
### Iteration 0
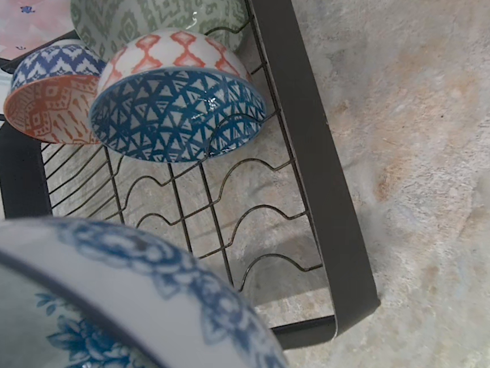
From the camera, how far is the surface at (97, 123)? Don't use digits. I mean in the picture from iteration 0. twenty-seven centimetres
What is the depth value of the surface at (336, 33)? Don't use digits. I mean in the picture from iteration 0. twenty-seven centimetres

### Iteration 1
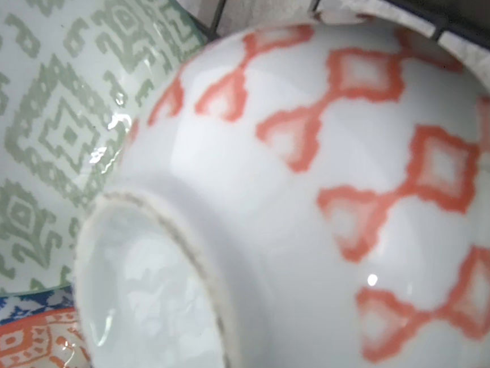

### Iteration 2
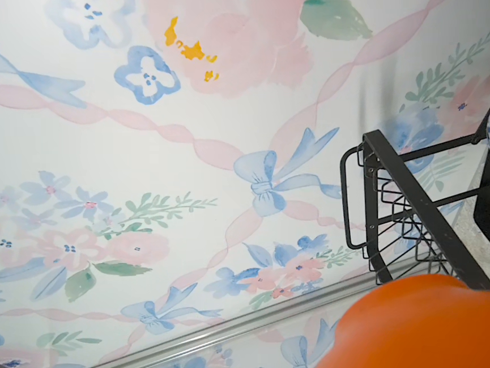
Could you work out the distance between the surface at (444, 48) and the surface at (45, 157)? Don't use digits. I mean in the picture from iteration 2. forty-nine centimetres
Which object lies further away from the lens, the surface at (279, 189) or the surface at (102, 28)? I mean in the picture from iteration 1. the surface at (102, 28)
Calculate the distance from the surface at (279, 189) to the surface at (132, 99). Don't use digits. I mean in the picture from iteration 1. ten centimetres
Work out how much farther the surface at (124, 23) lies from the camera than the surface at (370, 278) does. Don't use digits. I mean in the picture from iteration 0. eleven centimetres
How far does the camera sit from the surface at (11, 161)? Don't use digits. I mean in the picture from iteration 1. fourteen centimetres
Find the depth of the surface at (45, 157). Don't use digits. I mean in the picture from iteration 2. forty-eight centimetres
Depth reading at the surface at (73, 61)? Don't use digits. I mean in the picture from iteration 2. forty centimetres
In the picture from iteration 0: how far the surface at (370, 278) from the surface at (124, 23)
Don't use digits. twenty-seven centimetres
